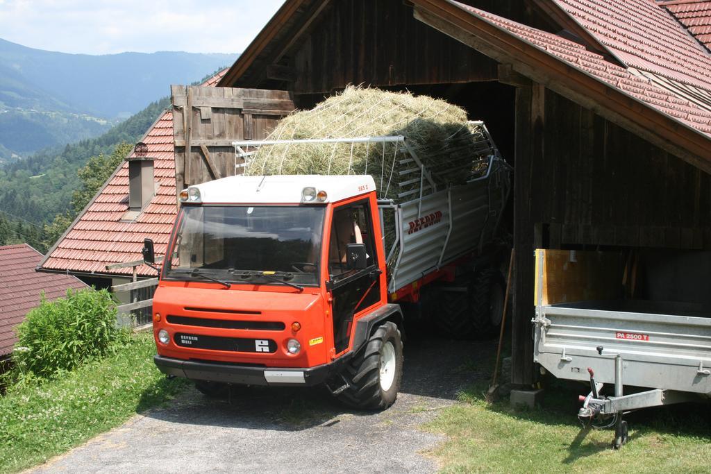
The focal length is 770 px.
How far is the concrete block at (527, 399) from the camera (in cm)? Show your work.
Opposite edges: (510, 392), (541, 391)
Real span ~ 34.7 cm
Apparent span = sqrt((541 - 510)**2 + (392 - 391)**2) = 31 px
Depth = focal length * real span / apparent span = 770 * 34.7 / 31 = 861.9 cm
